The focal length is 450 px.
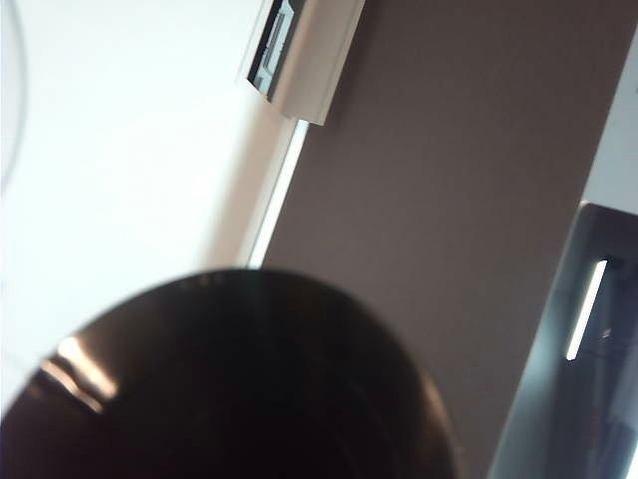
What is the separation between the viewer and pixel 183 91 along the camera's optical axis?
377mm

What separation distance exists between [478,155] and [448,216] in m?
0.073

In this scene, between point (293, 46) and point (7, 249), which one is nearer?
point (7, 249)

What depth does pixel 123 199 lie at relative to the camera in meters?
0.352

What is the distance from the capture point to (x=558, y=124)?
46.9 cm

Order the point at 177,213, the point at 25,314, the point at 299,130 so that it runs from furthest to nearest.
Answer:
the point at 299,130
the point at 177,213
the point at 25,314

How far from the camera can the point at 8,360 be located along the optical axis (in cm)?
30.2

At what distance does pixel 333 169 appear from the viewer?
1.773 ft

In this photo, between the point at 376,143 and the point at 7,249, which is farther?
the point at 376,143

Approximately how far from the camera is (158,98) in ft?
1.158

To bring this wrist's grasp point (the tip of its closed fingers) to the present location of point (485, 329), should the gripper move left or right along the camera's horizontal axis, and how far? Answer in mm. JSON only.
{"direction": "right", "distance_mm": 176}

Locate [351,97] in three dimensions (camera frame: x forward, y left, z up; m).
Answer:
(0.542, -0.032, 0.168)

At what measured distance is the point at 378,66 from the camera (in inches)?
21.08

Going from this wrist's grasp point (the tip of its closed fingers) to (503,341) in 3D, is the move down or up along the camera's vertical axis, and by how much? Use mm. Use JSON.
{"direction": "down", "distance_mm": 69}

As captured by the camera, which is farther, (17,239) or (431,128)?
(431,128)

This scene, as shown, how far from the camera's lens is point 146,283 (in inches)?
15.98

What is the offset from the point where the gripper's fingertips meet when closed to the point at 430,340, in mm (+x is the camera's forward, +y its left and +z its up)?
(390, -122, -73)

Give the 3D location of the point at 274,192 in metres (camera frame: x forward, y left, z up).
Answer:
(0.584, 0.065, 0.059)

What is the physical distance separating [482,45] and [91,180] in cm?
41.7

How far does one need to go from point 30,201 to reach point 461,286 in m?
0.391

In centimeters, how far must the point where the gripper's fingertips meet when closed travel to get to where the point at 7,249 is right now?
26.1

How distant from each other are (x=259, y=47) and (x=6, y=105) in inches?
10.26

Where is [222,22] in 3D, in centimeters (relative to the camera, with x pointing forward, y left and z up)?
(39.6, 8.9, 18.7)

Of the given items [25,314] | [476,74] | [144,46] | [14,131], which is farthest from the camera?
[476,74]

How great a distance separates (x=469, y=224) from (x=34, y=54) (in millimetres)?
403

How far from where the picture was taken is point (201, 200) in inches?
17.57

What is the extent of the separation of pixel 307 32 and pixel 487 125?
233 millimetres
